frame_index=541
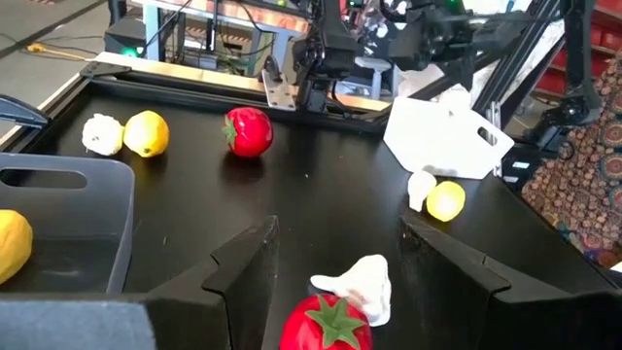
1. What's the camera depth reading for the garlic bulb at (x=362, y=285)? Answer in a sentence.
Measured from the camera, the garlic bulb at (x=362, y=285) is 26.4 cm away.
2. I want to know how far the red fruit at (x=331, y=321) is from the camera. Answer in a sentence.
The red fruit at (x=331, y=321) is at a depth of 20.6 cm.
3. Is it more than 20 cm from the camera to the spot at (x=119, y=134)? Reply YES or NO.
YES
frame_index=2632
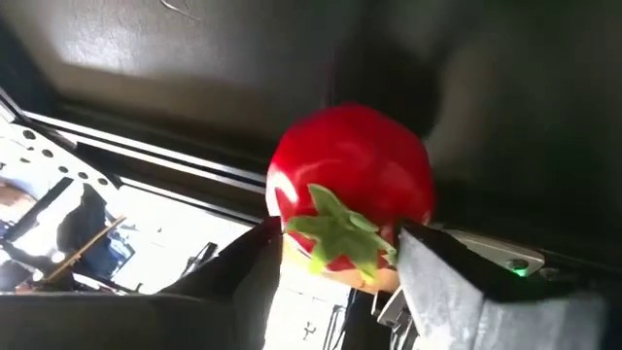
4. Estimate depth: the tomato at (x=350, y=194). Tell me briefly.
The camera depth at the tomato at (x=350, y=194) is 10.2 cm.
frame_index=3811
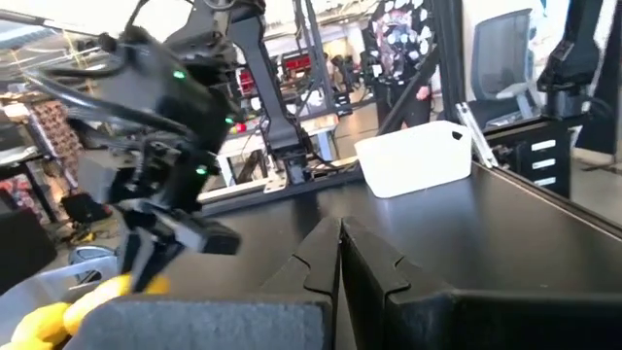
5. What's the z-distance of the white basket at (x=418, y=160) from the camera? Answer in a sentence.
The camera depth at the white basket at (x=418, y=160) is 54.5 cm.
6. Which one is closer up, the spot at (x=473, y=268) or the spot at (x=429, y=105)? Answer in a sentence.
Of the spot at (x=473, y=268) and the spot at (x=429, y=105), the one in front from the camera's view is the spot at (x=473, y=268).
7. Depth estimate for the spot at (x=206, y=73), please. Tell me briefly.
The spot at (x=206, y=73) is at a depth of 30.8 cm.
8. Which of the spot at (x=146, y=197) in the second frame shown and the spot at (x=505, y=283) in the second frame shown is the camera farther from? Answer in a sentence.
As for the spot at (x=146, y=197) in the second frame shown and the spot at (x=505, y=283) in the second frame shown, the farther away is the spot at (x=146, y=197) in the second frame shown.
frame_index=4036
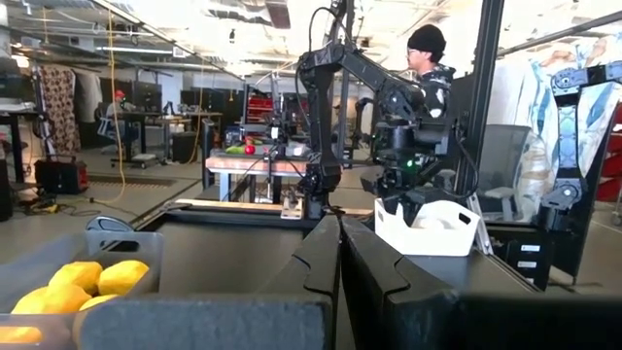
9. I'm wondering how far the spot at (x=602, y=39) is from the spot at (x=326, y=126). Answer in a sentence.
The spot at (x=326, y=126) and the spot at (x=602, y=39) sit about 260.5 cm from each other.
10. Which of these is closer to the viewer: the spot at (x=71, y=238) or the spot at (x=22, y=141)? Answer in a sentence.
Checking the spot at (x=71, y=238) against the spot at (x=22, y=141), the one with less depth is the spot at (x=71, y=238).
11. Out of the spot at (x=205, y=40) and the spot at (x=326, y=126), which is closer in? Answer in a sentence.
Between the spot at (x=205, y=40) and the spot at (x=326, y=126), the one more in the foreground is the spot at (x=326, y=126).
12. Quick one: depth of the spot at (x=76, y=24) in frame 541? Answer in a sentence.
The z-distance from the camera to the spot at (x=76, y=24) in frame 541 is 278.1 cm.
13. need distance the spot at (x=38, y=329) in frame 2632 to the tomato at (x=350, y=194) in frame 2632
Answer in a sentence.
The segment joining the spot at (x=38, y=329) in frame 2632 and the tomato at (x=350, y=194) in frame 2632 has a length of 8.0 cm.
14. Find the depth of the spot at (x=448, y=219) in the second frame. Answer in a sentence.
The spot at (x=448, y=219) in the second frame lies at roughly 15.6 cm from the camera.
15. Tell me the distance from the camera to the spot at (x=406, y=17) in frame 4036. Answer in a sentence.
The camera depth at the spot at (x=406, y=17) in frame 4036 is 443.2 cm.
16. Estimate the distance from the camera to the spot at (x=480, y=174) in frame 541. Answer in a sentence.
The picture puts the spot at (x=480, y=174) in frame 541 at a depth of 56.6 cm.
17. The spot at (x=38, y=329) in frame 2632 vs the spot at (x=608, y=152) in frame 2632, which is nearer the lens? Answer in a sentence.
Of the spot at (x=38, y=329) in frame 2632 and the spot at (x=608, y=152) in frame 2632, the shallower in depth is the spot at (x=38, y=329) in frame 2632.
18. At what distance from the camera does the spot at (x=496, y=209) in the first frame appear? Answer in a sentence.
The spot at (x=496, y=209) in the first frame sits 50.0 cm from the camera.
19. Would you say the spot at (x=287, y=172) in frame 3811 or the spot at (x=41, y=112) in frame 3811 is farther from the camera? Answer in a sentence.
Out of the spot at (x=287, y=172) in frame 3811 and the spot at (x=41, y=112) in frame 3811, the one further from the camera is the spot at (x=41, y=112) in frame 3811.
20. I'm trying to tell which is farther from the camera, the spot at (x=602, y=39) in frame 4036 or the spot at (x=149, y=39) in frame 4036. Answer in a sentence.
Comparing the spot at (x=149, y=39) in frame 4036 and the spot at (x=602, y=39) in frame 4036, the more distant object is the spot at (x=149, y=39) in frame 4036.
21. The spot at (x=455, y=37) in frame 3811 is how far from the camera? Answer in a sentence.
The estimated depth of the spot at (x=455, y=37) in frame 3811 from the camera is 60.5 cm.
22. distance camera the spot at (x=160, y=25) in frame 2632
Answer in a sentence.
The estimated depth of the spot at (x=160, y=25) in frame 2632 from the camera is 14.1 cm.
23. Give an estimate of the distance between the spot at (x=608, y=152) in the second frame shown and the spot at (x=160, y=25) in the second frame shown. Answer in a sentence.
Measured point to point, the spot at (x=608, y=152) in the second frame shown and the spot at (x=160, y=25) in the second frame shown are 19.1 cm apart.
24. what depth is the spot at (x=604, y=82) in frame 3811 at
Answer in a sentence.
The distance from the camera to the spot at (x=604, y=82) in frame 3811 comes out to 204.2 cm.
